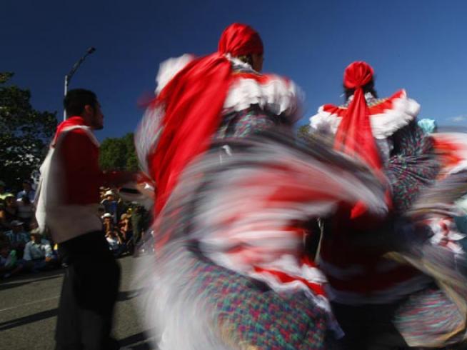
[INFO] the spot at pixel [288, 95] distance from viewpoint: 2.22m
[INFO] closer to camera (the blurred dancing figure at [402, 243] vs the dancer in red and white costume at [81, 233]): the blurred dancing figure
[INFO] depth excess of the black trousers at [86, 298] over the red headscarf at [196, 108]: 1.38m
